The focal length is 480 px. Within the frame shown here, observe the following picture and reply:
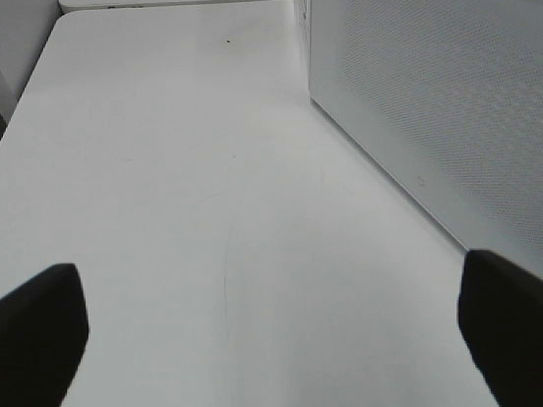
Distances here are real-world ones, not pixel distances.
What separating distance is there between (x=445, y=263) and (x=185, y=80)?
36.8 centimetres

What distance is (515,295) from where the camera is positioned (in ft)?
0.32

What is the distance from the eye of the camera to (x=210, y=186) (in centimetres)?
47.3

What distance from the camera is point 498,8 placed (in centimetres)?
27.5

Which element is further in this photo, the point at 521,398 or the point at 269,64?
the point at 269,64

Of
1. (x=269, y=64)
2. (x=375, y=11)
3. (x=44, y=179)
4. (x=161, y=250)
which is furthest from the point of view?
(x=269, y=64)

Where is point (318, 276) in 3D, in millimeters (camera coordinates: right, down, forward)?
(38, 60, 401)

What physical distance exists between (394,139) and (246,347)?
218 millimetres

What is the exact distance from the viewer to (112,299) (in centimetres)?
40.1

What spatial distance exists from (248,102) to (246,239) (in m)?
0.19

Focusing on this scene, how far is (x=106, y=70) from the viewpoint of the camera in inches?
24.08

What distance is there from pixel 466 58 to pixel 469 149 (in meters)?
0.07

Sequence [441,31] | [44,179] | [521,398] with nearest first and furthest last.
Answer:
1. [521,398]
2. [441,31]
3. [44,179]

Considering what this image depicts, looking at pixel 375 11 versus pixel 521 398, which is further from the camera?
pixel 375 11

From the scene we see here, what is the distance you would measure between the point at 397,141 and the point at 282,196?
0.12 meters

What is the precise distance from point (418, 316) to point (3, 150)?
451 millimetres

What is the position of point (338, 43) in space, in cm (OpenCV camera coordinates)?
(6.2, -14.8, 44.4)

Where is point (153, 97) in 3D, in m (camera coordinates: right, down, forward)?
(-0.138, -0.124, 0.568)

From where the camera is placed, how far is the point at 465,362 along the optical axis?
35.1 cm

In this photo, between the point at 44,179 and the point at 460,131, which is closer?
the point at 460,131

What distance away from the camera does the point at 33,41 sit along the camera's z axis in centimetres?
66.0

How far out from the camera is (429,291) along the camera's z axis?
387mm

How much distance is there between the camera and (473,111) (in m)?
0.33
